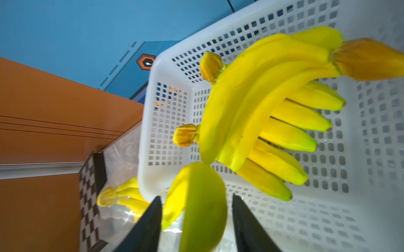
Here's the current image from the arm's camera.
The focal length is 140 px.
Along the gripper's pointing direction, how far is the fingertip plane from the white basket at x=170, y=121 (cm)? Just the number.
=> 22.3
